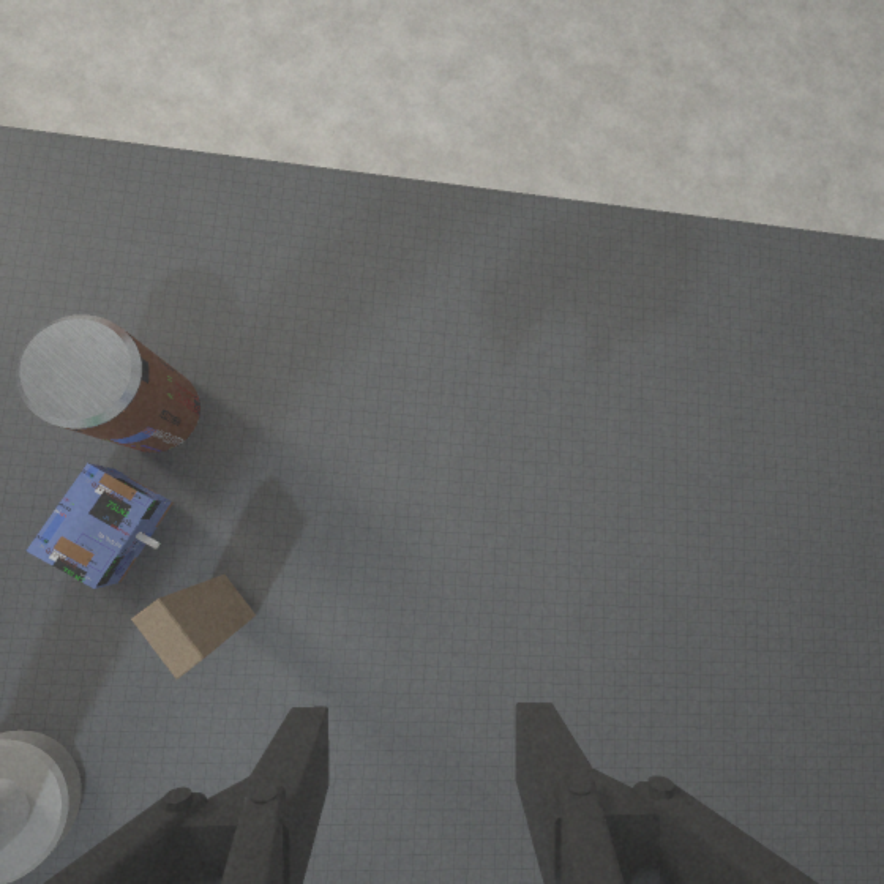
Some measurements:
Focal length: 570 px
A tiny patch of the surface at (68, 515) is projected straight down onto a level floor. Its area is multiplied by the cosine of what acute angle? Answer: 0°.
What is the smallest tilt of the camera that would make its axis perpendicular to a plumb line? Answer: 79°.
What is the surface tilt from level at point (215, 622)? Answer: 90°.
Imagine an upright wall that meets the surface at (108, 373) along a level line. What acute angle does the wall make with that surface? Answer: 90°.
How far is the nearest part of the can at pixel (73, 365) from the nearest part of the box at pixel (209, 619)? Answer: 10.3 centimeters.
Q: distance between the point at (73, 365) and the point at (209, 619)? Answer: 16.3 centimeters.
